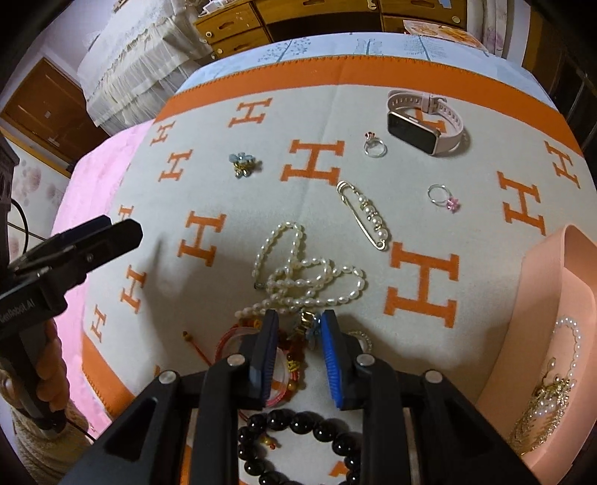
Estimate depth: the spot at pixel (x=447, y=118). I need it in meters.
0.138 m

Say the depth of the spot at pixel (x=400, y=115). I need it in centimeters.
12.9 cm

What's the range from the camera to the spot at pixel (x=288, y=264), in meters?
0.148 m

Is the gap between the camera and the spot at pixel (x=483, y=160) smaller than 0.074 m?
nope

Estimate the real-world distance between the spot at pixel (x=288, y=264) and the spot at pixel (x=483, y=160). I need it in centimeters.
17.4 cm

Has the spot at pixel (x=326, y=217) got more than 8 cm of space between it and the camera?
yep

